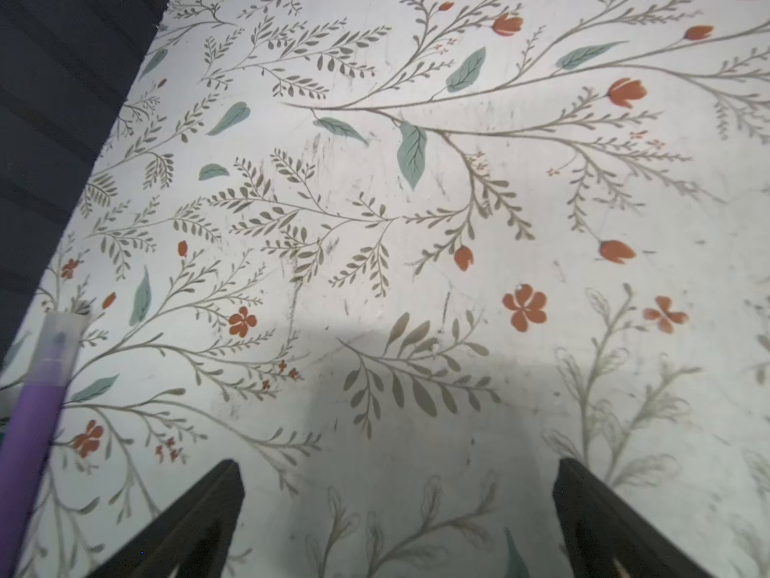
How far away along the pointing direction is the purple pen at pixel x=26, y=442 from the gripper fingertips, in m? 0.047 m
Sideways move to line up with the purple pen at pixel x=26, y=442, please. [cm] left: 18.0 cm
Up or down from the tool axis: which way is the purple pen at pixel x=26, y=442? down
